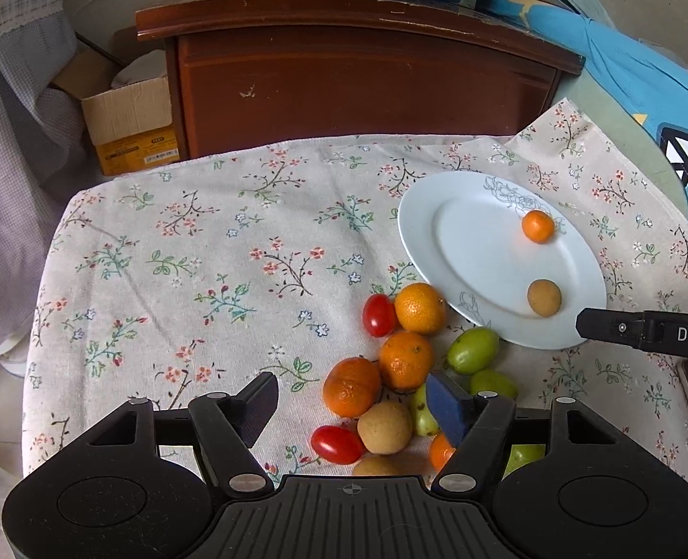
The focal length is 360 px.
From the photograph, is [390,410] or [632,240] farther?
[632,240]

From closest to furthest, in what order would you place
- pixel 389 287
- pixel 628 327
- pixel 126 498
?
pixel 126 498, pixel 628 327, pixel 389 287

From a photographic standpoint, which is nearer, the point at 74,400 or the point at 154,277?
the point at 74,400

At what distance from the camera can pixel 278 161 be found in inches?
12.81

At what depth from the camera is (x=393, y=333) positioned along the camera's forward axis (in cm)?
22.4

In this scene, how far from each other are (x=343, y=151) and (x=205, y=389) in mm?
258

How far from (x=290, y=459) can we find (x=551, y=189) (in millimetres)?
402

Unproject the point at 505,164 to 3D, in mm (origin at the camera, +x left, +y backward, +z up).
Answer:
(-189, -378, 138)

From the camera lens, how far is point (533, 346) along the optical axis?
21.3cm

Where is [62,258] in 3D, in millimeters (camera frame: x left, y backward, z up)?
(235, -231, 20)

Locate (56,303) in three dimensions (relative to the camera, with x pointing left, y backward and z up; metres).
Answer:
(0.215, -0.204, -0.015)

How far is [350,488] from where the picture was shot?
0.06m

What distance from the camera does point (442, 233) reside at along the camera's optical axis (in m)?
0.29

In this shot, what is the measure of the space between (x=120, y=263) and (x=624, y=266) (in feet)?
1.60

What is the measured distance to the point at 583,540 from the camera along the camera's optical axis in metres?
0.04

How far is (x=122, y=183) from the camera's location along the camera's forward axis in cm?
28.7

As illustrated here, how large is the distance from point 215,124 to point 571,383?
1.223ft

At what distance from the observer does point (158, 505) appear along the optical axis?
0.05 meters

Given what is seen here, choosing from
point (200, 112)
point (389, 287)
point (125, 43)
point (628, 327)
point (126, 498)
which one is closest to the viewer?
point (126, 498)

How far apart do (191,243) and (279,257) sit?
0.07 metres

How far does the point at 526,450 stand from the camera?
15.4 centimetres

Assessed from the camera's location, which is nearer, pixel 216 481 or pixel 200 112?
pixel 216 481

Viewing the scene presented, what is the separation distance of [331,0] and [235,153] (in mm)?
173
